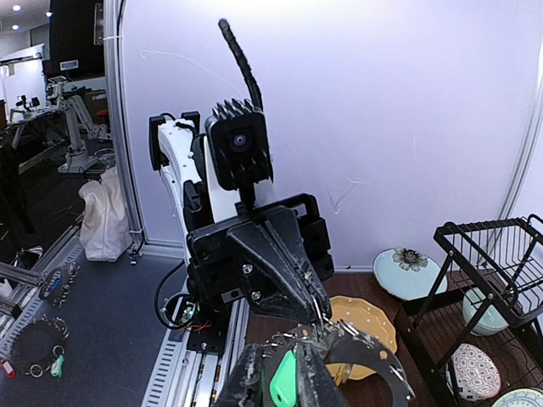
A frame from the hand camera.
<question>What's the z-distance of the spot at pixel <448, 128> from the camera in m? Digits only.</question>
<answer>0.568</answer>
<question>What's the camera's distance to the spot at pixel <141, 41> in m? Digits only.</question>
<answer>0.494</answer>
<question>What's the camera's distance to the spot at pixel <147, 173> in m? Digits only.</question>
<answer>0.636</answer>
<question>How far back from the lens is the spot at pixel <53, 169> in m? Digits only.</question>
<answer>2.835</answer>
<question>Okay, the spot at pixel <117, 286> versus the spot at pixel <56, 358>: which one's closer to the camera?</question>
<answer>spot at pixel <56, 358></answer>
